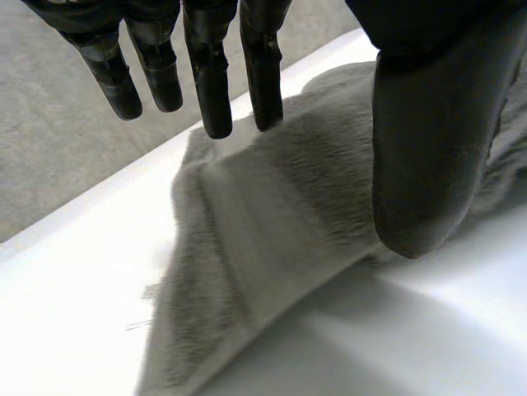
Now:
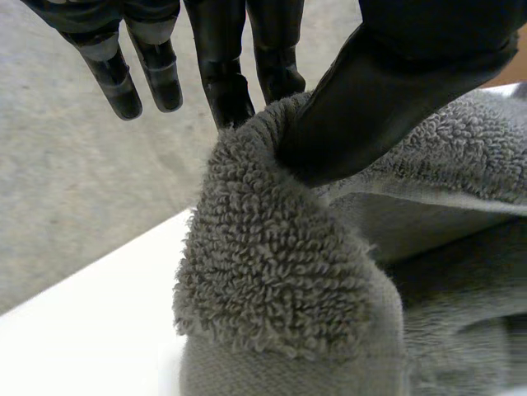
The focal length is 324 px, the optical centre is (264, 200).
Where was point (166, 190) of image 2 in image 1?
[128, 130]
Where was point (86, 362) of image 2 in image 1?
[24, 299]
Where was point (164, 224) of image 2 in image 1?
[128, 166]
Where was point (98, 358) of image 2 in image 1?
[37, 293]
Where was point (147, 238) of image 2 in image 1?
[110, 180]
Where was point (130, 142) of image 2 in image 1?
[77, 75]
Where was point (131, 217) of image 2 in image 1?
[90, 160]
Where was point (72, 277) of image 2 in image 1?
[29, 227]
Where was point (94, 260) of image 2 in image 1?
[54, 209]
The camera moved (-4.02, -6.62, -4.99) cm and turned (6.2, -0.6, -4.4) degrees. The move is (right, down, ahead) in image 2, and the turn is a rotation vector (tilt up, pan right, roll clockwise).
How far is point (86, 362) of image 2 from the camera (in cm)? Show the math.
In image 1: (24, 299)
Lens distortion: small
Corrected for the turn = (24, 299) rotated by (-6.2, 0.6, 4.4) degrees = (12, 318)
Disparity in x = 12 - 86 = -74 px
Pixels from centre = 12 - 264 = -252 px
Depth = (focal length * move right - pixels from centre * move ahead) / disparity = (324 * (-4.02) - (-252) * (-4.99)) / (-74) = (-1302.48 - 1257.48) / (-74) = -2559.96 / (-74) = 34.6 cm
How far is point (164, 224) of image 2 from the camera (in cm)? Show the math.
In image 1: (128, 166)
Lens distortion: small
Corrected for the turn = (128, 166) rotated by (-6.2, 0.6, 4.4) degrees = (135, 191)
Disparity in y = 191 - 224 = -33 px
Pixels from centre = 191 - 200 = -9 px
Depth = (focal length * move down - pixels from centre * move ahead) / disparity = (324 * (-6.62) - (-9) * (-4.99)) / (-33) = (-2144.88 - 44.91) / (-33) = -2189.79 / (-33) = 66.4 cm
